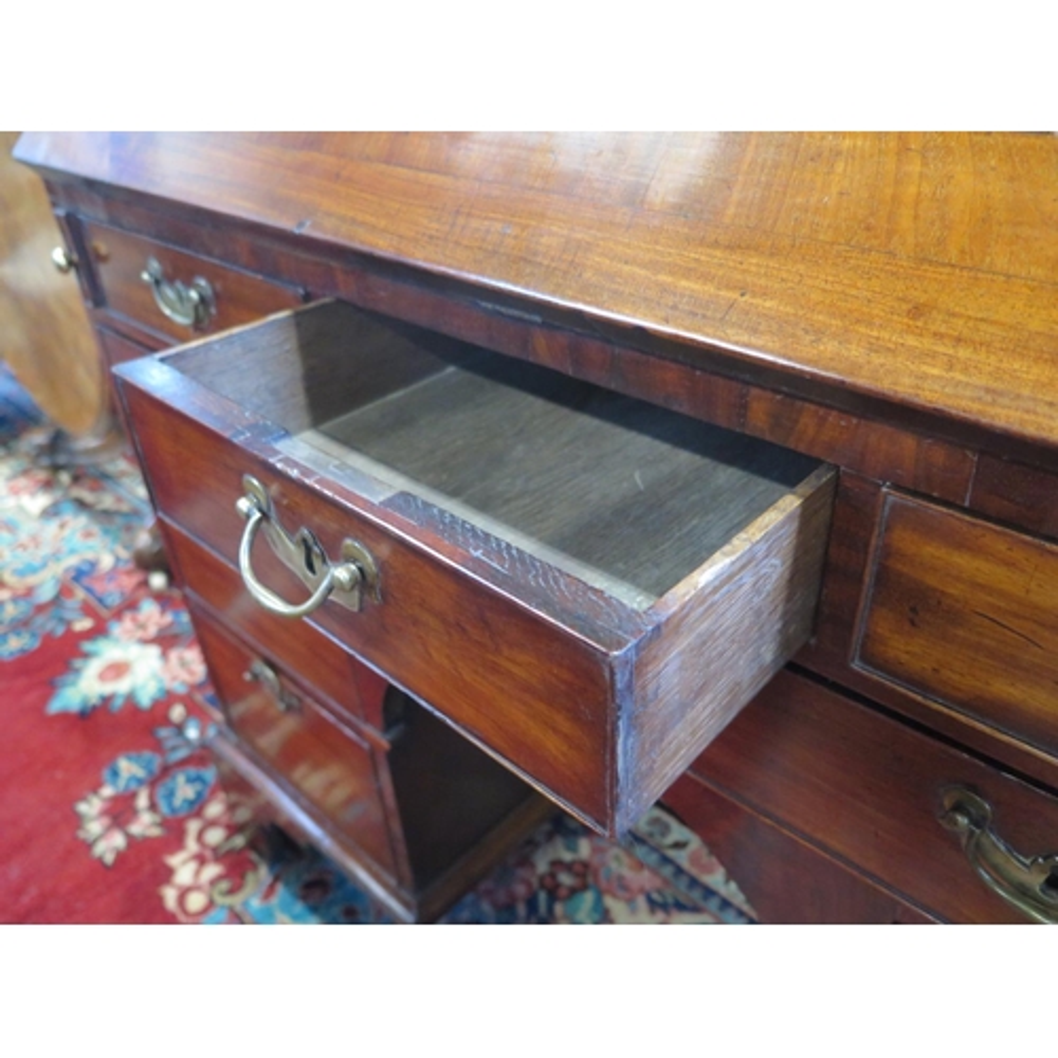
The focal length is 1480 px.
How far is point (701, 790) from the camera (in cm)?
78.9
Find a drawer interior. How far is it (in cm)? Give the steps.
Location: (504, 443)
Opposite edges: (168, 360), (752, 519)
Span in pixels = sqrt((752 - 168)^2 + (519 - 360)^2) = 605 px
Actual span: about 31.7 cm
Distance from the camera = focal length * actual span / span in pixels = 1480 * 31.7 / 605 = 77.5 cm
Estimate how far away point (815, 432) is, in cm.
60.6
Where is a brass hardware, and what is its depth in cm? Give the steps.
Location: (301, 559)
Opposite edges: (235, 506), (377, 597)
Span in pixels = sqrt((377 - 235)^2 + (597 - 506)^2) = 169 px
Actual span: about 7.5 cm
Distance from the camera = focal length * actual span / span in pixels = 1480 * 7.5 / 169 = 65.7 cm
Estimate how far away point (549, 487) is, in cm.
74.3
